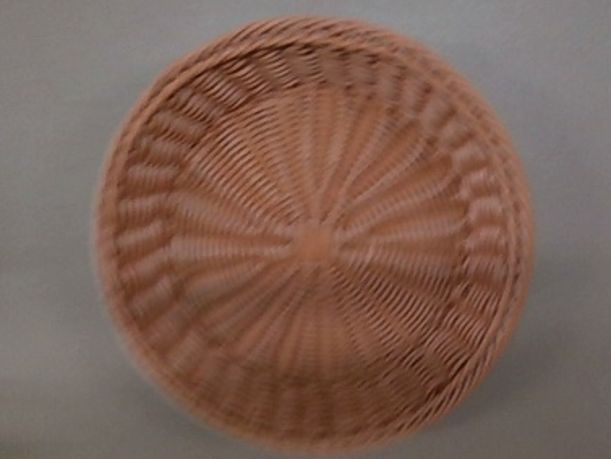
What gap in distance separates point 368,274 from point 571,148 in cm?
17.4

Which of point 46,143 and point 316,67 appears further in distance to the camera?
point 46,143

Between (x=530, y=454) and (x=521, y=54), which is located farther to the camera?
(x=530, y=454)

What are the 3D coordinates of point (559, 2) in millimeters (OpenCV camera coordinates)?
(177, -157, 440)

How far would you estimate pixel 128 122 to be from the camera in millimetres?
421

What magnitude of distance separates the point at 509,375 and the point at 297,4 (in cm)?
31.7

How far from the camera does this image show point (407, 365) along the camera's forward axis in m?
0.461

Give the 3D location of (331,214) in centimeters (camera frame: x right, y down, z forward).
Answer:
(1.9, -1.0, 45.9)

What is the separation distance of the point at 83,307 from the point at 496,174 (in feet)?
1.070

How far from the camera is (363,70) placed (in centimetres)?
42.5

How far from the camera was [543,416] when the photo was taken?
476 mm

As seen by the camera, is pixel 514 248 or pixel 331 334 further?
pixel 331 334

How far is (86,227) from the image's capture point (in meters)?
0.493

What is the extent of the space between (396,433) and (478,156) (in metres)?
0.200

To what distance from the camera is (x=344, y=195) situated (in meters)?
0.456

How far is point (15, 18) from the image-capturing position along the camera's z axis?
47.9 centimetres

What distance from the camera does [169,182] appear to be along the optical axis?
462 millimetres

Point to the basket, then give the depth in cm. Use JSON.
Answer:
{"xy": [315, 232], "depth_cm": 46.2}
